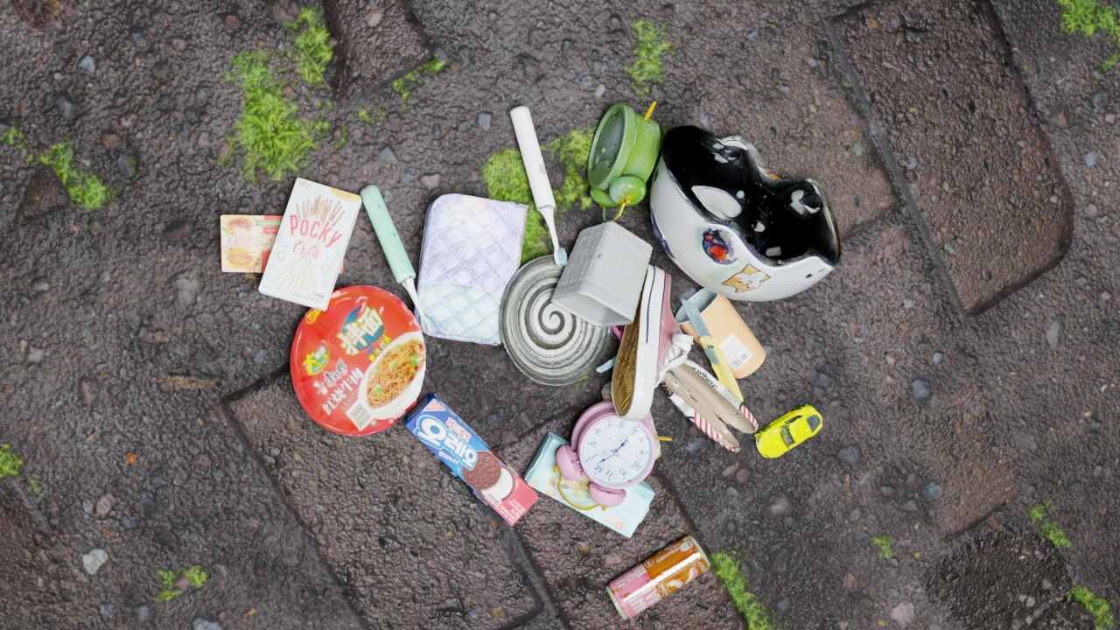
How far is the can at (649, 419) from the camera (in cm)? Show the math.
Edge pixels: (601, 389), (661, 454)
Real size across the view ~ 12.5 cm
Size in the image = sqrt((661 - 601)**2 + (454 - 389)**2) = 88 px
Focal length ~ 800 px
Distance = focal length * real size / size in the image = 800 * 12.5 / 88 = 113.6 cm
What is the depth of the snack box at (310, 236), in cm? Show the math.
Edge pixels: (327, 186), (292, 302)
Real size across the view ~ 15.6 cm
Size in the image = sqrt((327 - 292)**2 + (302 - 186)**2) = 121 px
Distance = focal length * real size / size in the image = 800 * 15.6 / 121 = 103.1 cm
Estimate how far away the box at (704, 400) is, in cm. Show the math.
Edge pixels: (664, 374), (739, 445)
Real size across the view ~ 14.6 cm
Size in the image = sqrt((739 - 664)**2 + (445 - 374)**2) = 103 px
Distance = focal length * real size / size in the image = 800 * 14.6 / 103 = 113.4 cm
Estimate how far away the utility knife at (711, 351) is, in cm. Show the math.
Edge pixels: (688, 299), (741, 403)
Real size across the view ~ 16.2 cm
Size in the image = sqrt((741 - 688)**2 + (403 - 299)**2) = 117 px
Distance = focal length * real size / size in the image = 800 * 16.2 / 117 = 110.8 cm
